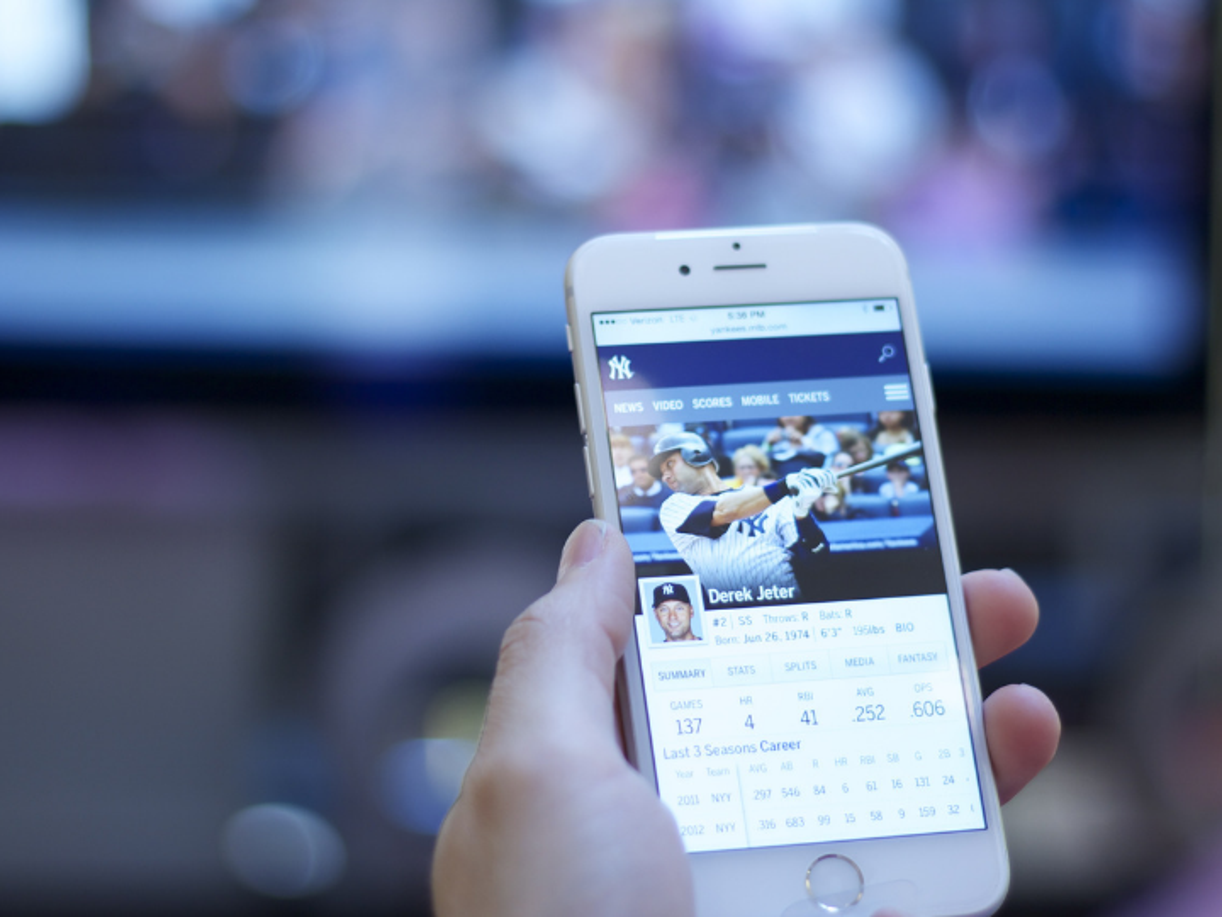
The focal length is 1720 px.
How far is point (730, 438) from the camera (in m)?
0.324
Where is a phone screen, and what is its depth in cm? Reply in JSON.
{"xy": [786, 574], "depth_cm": 31.9}
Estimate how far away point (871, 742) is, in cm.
31.0
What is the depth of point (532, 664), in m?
0.288
